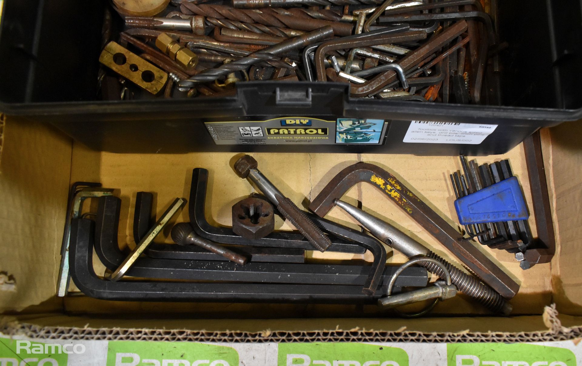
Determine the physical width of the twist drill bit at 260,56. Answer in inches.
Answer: roughly 0.3in
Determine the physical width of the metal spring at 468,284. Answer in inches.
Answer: roughly 0.5in
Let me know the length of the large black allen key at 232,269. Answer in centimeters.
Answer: Roughly 23.2cm.
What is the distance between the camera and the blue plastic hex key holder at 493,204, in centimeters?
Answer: I'd say 34.5cm.
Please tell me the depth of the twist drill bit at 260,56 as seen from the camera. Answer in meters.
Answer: About 0.359m.
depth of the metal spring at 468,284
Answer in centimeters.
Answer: It's 33.6cm away.
